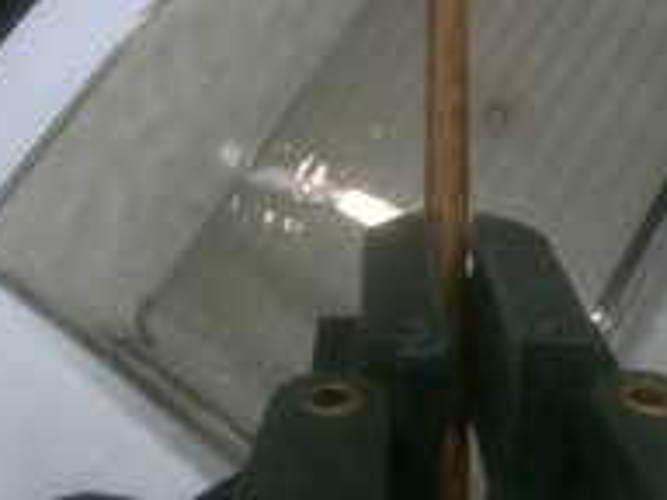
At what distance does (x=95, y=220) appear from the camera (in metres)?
0.238

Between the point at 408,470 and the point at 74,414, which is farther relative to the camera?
the point at 74,414

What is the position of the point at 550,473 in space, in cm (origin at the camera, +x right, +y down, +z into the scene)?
(2.1, 2.2, 7.3)

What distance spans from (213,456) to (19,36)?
0.228m

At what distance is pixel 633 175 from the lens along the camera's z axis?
0.749ft

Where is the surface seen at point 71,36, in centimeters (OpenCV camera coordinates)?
(-11.8, -9.7, 34.6)

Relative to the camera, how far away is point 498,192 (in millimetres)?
241

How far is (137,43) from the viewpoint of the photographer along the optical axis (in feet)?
0.730

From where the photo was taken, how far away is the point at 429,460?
73mm

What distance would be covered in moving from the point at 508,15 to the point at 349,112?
0.223 feet

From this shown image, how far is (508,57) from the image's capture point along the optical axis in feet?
0.854

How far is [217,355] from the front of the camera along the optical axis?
25.5 cm

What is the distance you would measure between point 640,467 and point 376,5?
26.0cm

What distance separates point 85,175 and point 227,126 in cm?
5.7

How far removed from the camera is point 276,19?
0.263m

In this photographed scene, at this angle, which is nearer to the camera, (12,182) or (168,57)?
(12,182)

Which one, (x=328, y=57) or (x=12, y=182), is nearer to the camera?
(x=12, y=182)

